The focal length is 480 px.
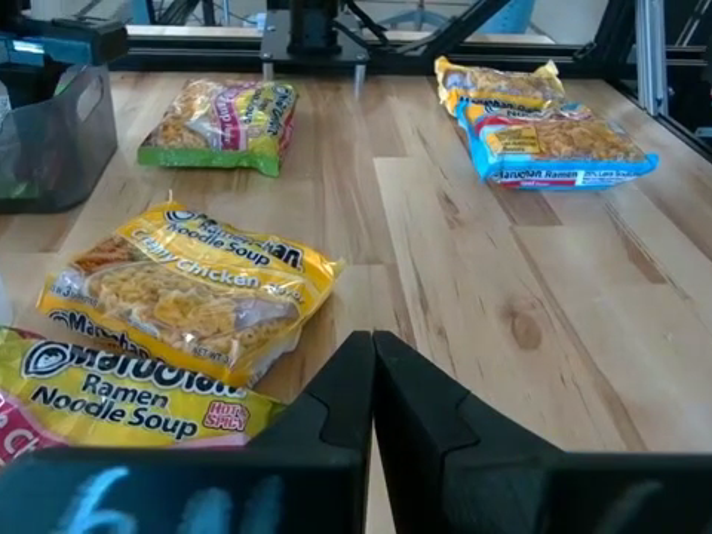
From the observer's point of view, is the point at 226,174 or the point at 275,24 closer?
the point at 226,174

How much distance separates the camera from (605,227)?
0.369 metres

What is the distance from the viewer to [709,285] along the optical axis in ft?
1.065

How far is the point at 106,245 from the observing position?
26.7 cm

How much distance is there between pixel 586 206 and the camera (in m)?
0.389

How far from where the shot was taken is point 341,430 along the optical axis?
62mm

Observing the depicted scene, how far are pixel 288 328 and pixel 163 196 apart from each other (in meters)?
0.184

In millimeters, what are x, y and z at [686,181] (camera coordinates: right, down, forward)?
(287, -74, 431)

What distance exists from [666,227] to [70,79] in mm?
451

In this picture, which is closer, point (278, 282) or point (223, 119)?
point (278, 282)

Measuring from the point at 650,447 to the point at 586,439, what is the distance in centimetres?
2.9

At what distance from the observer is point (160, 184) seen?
14.74 inches

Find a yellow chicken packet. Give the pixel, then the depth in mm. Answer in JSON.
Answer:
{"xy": [189, 289], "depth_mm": 243}

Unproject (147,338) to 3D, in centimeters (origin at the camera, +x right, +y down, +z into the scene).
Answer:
(-10.0, 3.5, 22.5)

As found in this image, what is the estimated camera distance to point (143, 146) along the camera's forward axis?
1.246 ft

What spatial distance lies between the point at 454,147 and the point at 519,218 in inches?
4.53

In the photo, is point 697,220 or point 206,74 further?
point 206,74

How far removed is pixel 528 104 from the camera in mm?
458
